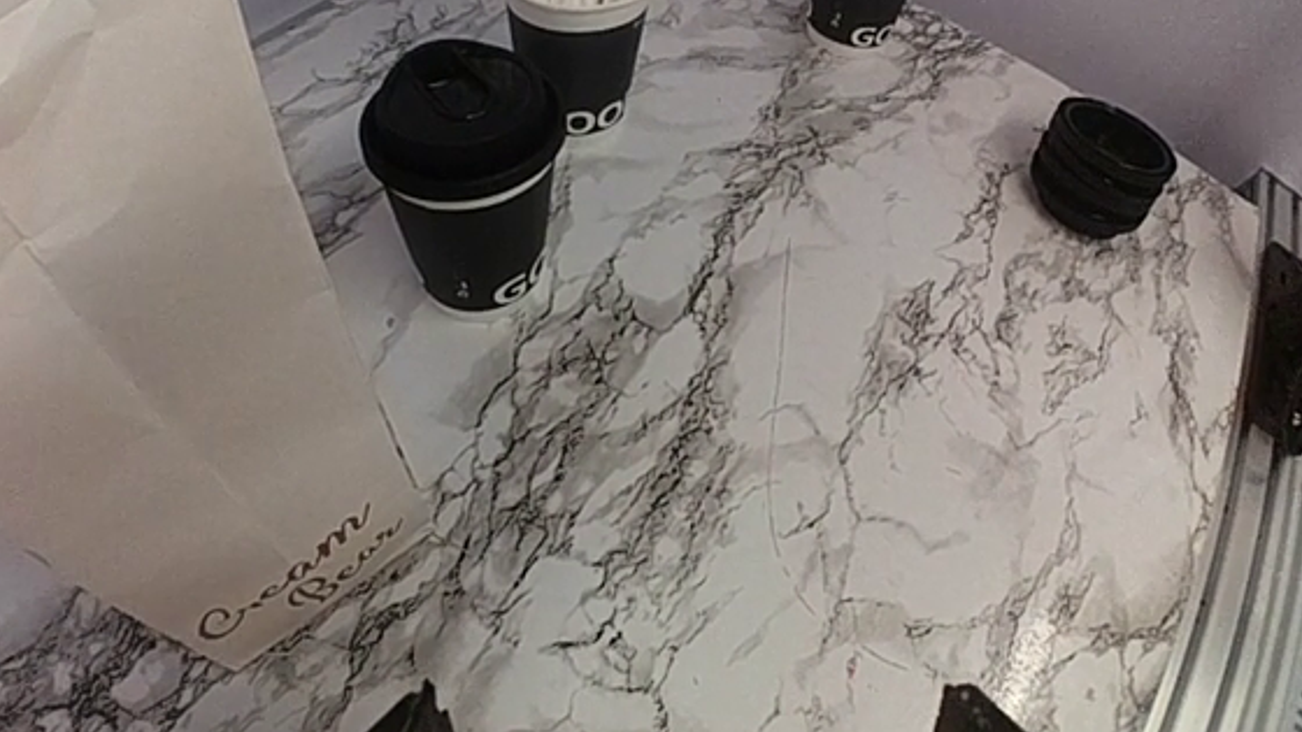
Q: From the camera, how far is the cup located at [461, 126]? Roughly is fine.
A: approximately 12 inches
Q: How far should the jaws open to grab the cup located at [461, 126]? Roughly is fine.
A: approximately 3 inches
